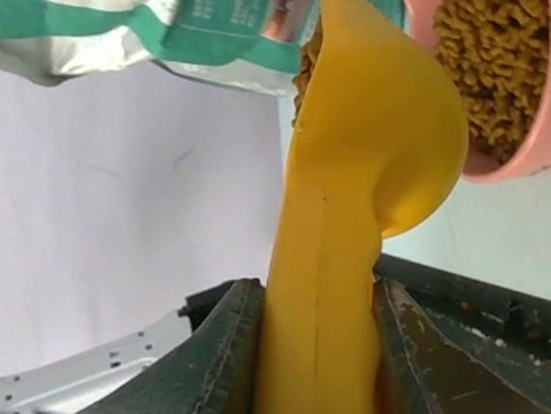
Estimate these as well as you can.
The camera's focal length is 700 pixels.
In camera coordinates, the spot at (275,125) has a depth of 925 millimeters.
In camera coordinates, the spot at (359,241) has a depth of 134 millimeters.
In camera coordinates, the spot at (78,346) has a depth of 882 millimeters.
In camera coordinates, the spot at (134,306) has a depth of 897 millimeters.
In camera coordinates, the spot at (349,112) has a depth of 162 millimeters.
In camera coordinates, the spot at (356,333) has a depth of 115 millimeters.
